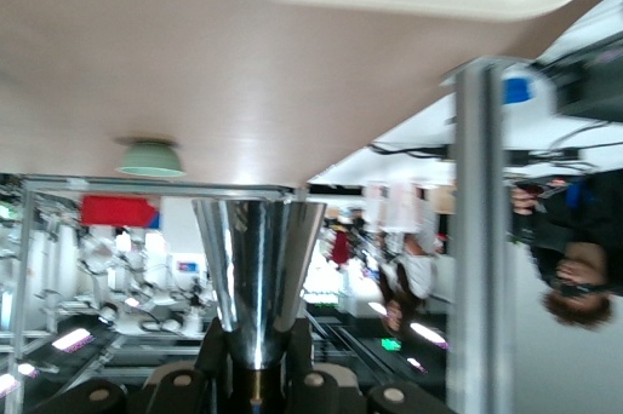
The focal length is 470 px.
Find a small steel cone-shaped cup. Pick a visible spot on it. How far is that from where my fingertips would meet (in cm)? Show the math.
Where the fingertips would meet: pixel (259, 362), depth ≈ 16.4 cm
Small steel cone-shaped cup: pixel (258, 241), depth ≈ 12.7 cm
Forward = object depth - fingertip depth = 12.7 - 16.4 = -3.7 cm
Right of the fingertips ≈ 0.2 cm
Down from the fingertips ≈ -4.7 cm
Total distance = sqrt(forward^2 + right^2 + down^2) = sqrt((-3.7)^2 + 0.2^2 + (-4.7)^2) = 6.0 cm
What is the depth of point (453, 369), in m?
0.42
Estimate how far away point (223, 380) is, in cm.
13.4
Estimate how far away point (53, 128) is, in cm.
84.4
